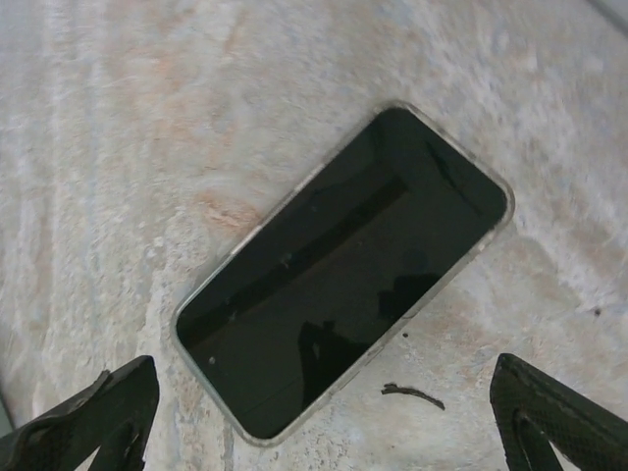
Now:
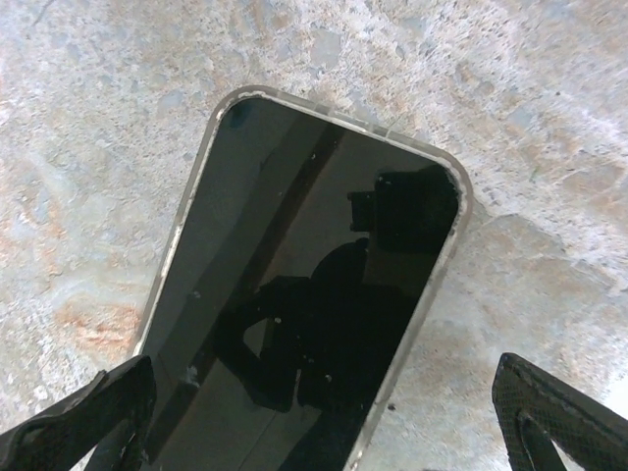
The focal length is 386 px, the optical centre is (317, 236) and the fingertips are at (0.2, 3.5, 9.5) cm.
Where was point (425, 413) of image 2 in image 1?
[426, 347]
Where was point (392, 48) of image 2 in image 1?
[495, 115]
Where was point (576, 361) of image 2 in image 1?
[540, 346]
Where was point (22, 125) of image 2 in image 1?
[235, 69]
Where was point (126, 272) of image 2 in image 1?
[262, 183]
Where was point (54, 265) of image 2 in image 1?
[213, 162]
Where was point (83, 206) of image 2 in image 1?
[252, 132]
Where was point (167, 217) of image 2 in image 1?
[307, 160]
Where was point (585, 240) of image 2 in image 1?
[572, 270]
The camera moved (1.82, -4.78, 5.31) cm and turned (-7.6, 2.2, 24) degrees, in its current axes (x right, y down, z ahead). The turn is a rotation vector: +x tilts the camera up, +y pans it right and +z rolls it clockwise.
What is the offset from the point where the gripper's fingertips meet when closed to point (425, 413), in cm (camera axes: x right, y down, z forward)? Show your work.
Same point in image 1: (426, 347)
Lens distortion: small
With the camera's turn undone = (426, 347) rotated by (7.6, -2.2, -24) degrees = (433, 245)
Parallax in y = 245 - 413 = -168 px
Pixels from centre = 245 - 236 = 9 px
Depth = (focal length * move down - pixels from centre * move ahead) / parallax = (386 * (-4.78) - 9 * 5.31) / (-168) = (-1845.08 - 47.79) / (-168) = -1892.87 / (-168) = 11.3 cm
Right of the camera = (x - centre x) * depth / focal length = (425 - 317) * 11.3 / 386 = 3.2 cm
Down from the camera = (y - centre y) * depth / focal length = (413 - 236) * 11.3 / 386 = 5.2 cm
From the fingertips = (right, down, depth) - fingertips = (3.2, 5.2, 11.3) - (0.2, 3.5, 9.5) = (3.0, 1.7, 1.8) cm
Would the fingertips close on that exact spot? no
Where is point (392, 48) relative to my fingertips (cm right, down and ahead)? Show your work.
Same point in image 1: (495, 115)
Lens distortion: small
With the camera's turn undone = (495, 115) rotated by (7.6, -2.2, -24) degrees = (410, -4)
Parallax in y = -4 - 48 = -52 px
Pixels from centre = -4 - 236 = -240 px
Depth = (focal length * move down - pixels from centre * move ahead) / parallax = (386 * (-4.78) - (-240) * 5.31) / (-52) = (-1845.08 - (-1274.4)) / (-52) = -570.68 / (-52) = 11.0 cm
Right of the camera = (x - centre x) * depth / focal length = (392 - 317) * 11.0 / 386 = 2.1 cm
Down from the camera = (y - centre y) * depth / focal length = (48 - 236) * 11.0 / 386 = -5.4 cm
From the fingertips = (right, down, depth) - fingertips = (2.1, -5.4, 11.0) - (0.2, 3.5, 9.5) = (1.9, -8.9, 1.5) cm
Would the fingertips close on that exact spot? no
